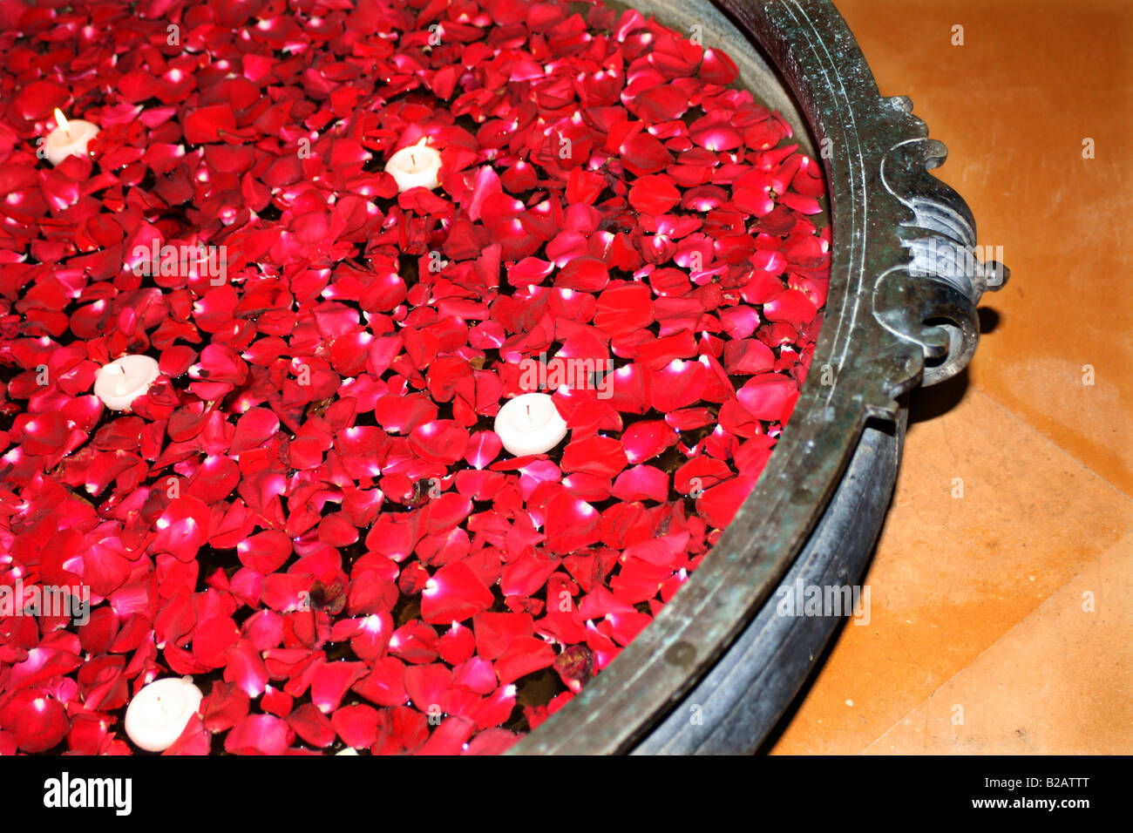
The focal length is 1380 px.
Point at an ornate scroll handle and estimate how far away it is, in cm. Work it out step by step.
Pixel: (932, 263)
Edge pixels: (907, 100), (946, 379)
Apparent size = sqrt((946 - 907)**2 + (379 - 100)**2) = 282 px
Physical size ~ 15.0 cm
Distance = focal length * physical size / apparent size = 1380 * 15.0 / 282 = 73.4 cm
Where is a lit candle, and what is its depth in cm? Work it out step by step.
Pixel: (162, 712)
Edge pixels: (134, 741), (192, 678)
Apparent size = sqrt((192 - 134)**2 + (741 - 678)**2) = 86 px
Physical size ~ 4.7 cm
Distance = focal length * physical size / apparent size = 1380 * 4.7 / 86 = 75.4 cm
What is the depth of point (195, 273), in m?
0.950
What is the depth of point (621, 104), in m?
0.998
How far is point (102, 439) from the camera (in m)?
0.871
